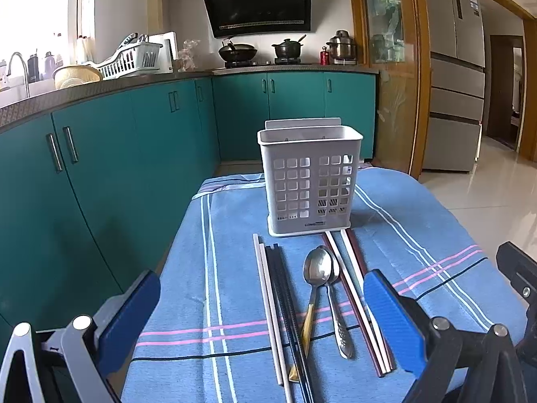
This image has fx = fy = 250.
1. Need to know the nearer one: the dish rack near (311, 163) or the blue cloth near (201, 378).
a: the blue cloth
b: the dish rack
a
2. What does the dish rack near (311, 163) measure across?
a: 202 millimetres
b: 88 millimetres
c: 134 millimetres
c
3. the depth at the metal spoon near (317, 267)?
a: 308 millimetres
b: 156 millimetres
c: 79 millimetres
d: 611 millimetres
a
